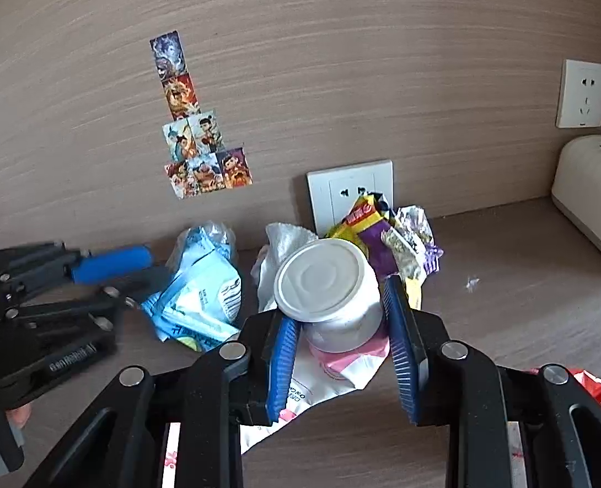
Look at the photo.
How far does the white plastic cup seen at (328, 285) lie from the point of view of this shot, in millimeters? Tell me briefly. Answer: Measured from the camera, the white plastic cup seen at (328, 285) is 102 mm away.
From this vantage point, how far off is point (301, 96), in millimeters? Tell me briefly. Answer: Point (301, 96) is at a depth of 279 mm.
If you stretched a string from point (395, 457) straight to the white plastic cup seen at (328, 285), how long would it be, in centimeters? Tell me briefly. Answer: The estimated distance from the white plastic cup seen at (328, 285) to point (395, 457) is 16.4 cm.
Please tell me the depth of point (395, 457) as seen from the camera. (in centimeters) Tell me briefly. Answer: The distance from the camera to point (395, 457) is 18.6 cm.
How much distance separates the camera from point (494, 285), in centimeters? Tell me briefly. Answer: From the viewpoint of this photo, point (494, 285) is 27.7 cm away.
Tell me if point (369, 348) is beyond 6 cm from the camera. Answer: Yes.
